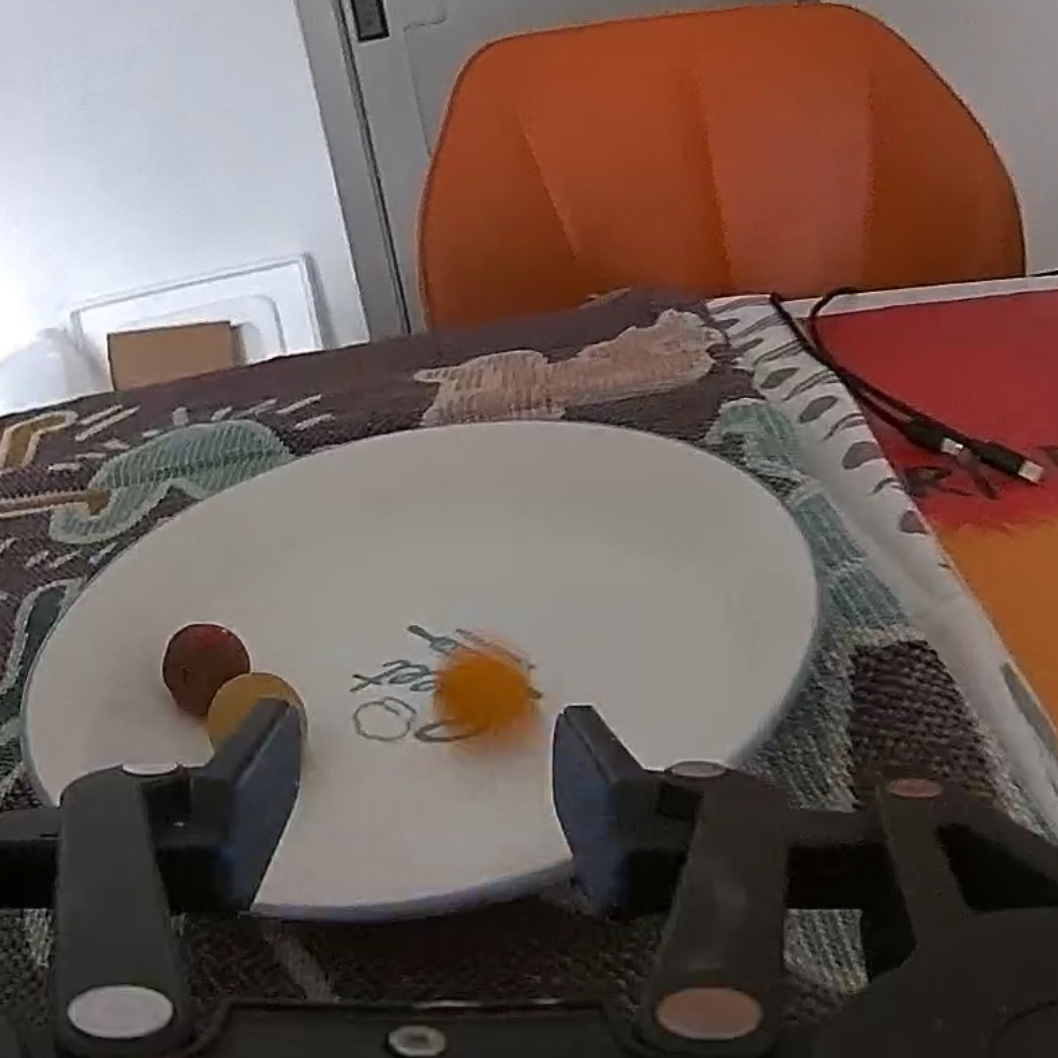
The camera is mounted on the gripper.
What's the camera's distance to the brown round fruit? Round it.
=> About 27 cm
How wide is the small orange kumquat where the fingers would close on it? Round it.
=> About 3 cm
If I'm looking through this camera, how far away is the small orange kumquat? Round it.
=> About 25 cm
